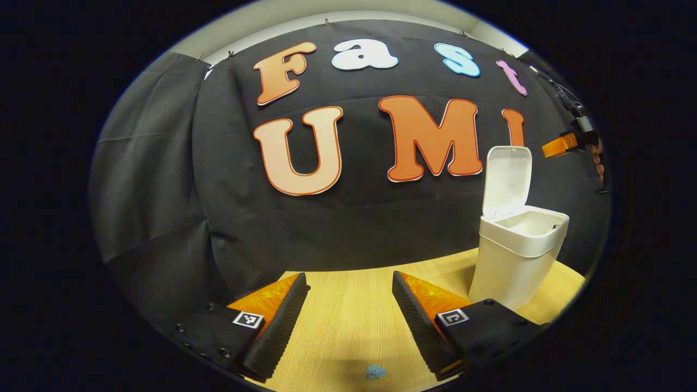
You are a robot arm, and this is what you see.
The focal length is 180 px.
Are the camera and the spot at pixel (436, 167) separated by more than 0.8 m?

no

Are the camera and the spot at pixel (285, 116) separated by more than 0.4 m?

yes

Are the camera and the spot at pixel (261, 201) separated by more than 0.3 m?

yes

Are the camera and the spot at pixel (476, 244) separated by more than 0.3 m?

yes

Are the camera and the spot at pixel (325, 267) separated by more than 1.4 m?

no

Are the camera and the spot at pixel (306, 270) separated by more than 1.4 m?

no

